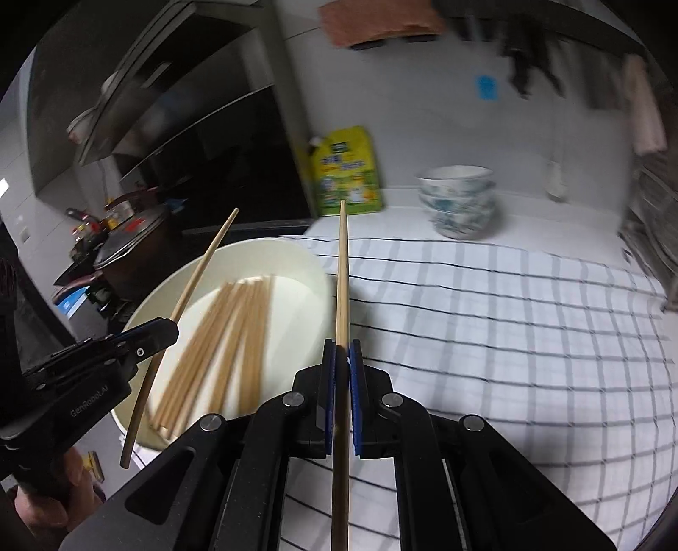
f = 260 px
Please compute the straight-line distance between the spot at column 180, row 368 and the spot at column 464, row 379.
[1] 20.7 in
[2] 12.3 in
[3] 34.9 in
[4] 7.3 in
[2] 12.3 in
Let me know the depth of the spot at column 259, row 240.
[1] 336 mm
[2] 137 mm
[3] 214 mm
[1] 336 mm
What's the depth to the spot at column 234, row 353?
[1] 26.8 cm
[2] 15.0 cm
[1] 26.8 cm
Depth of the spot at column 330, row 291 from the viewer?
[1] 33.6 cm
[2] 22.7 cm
[2] 22.7 cm
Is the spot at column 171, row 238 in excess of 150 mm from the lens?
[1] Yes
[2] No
[1] Yes
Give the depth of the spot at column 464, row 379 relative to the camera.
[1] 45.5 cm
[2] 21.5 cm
[2] 21.5 cm
